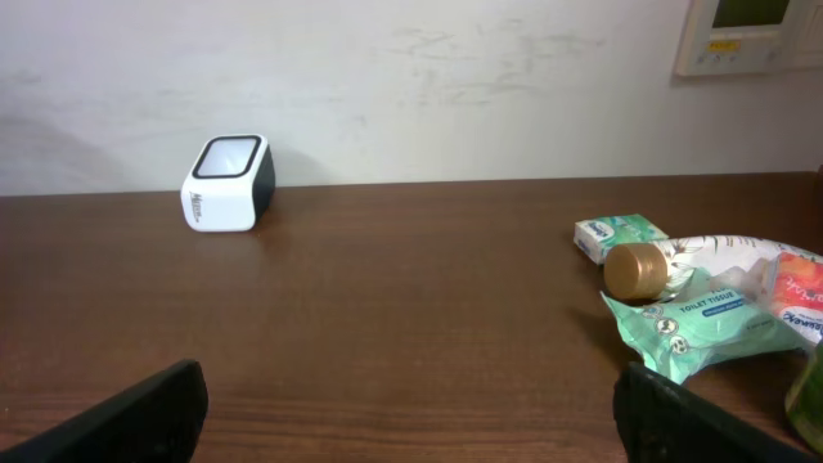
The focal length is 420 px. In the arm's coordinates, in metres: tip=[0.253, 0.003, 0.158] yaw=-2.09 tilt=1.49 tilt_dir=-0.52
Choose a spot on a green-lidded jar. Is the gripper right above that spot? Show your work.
Green-lidded jar: pixel (804, 423)
Where the gripper would land: below the image
Gap right in the image ≈ 0.230 m
Gap up in the image ≈ 0.097 m
Image right, in the arm's axes = (cos(yaw), sin(yaw)) = (cos(-2.09), sin(-2.09)) = (-0.496, -0.868)
Image up, in the arm's axes = (-sin(yaw), cos(yaw)) = (0.868, -0.496)
Move = gap right · image right + gap up · image up = 0.230 · (-0.496, -0.868) + 0.097 · (0.868, -0.496) = (-0.030, -0.248) m
Goal = tip + move = (0.253, 0.003) + (-0.030, -0.248) = (0.223, -0.245) m
Distance to move = √((-0.030)² + (-0.248)²) = 0.250 m
Lined up (within 0.02 m)? 0.250 ≥ 0.02, so no
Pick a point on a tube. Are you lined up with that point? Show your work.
Tube: pixel (650, 268)
Where the gripper would land: below the image
Gap right in the image ≈ 0.189 m
Gap up in the image ≈ 0.214 m
Image right, in the arm's axes = (cos(yaw), sin(yaw)) = (cos(-2.09), sin(-2.09)) = (-0.496, -0.868)
Image up, in the arm's axes = (-sin(yaw), cos(yaw)) = (0.868, -0.496)
Move = gap right · image right + gap up · image up = 0.189 · (-0.496, -0.868) + 0.214 · (0.868, -0.496) = (0.092, -0.270) m
Goal = tip + move = (0.253, 0.003) + (0.092, -0.270) = (0.345, -0.267) m
Distance to move = √(0.092² + (-0.270)²) = 0.285 m
Lined up (within 0.02 m)? 0.285 ≥ 0.02, so no
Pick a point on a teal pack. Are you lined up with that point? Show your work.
Teal pack: pixel (701, 332)
Where the gripper would land: below the image
Gap right in the image ≈ 0.190 m
Gap up in the image ≈ 0.144 m
Image right, in the arm's axes = (cos(yaw), sin(yaw)) = (cos(-2.09), sin(-2.09)) = (-0.496, -0.868)
Image up, in the arm's axes = (-sin(yaw), cos(yaw)) = (0.868, -0.496)
Move = gap right · image right + gap up · image up = 0.190 · (-0.496, -0.868) + 0.144 · (0.868, -0.496) = (0.031, -0.236) m
Goal = tip + move = (0.253, 0.003) + (0.031, -0.236) = (0.284, -0.233) m
Distance to move = √(0.031² + (-0.236)²) = 0.238 m
Lined up (within 0.02 m)? 0.238 ≥ 0.02, so no
